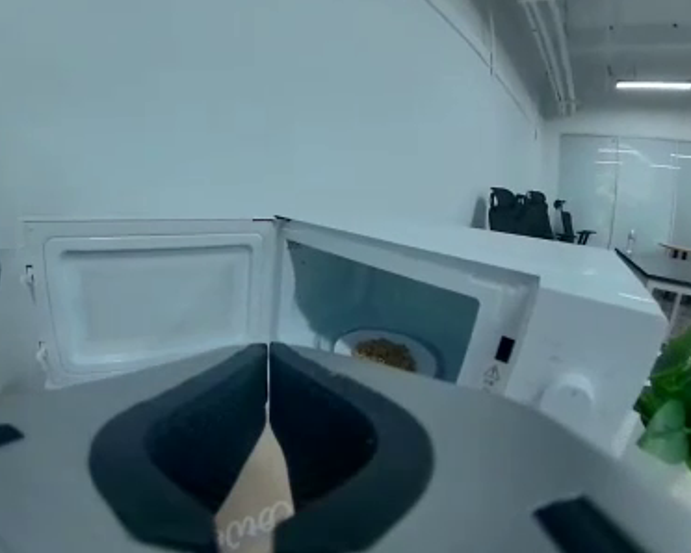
Query: Give a pixel on the plate, and its distance along the optical axis in cm.
Result: (424, 357), 45.5 centimeters
Query: Point to a microwave, then give the depth in cm.
Result: (493, 295), 24.2 centimeters
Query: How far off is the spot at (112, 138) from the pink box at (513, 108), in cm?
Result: No pink box in this image
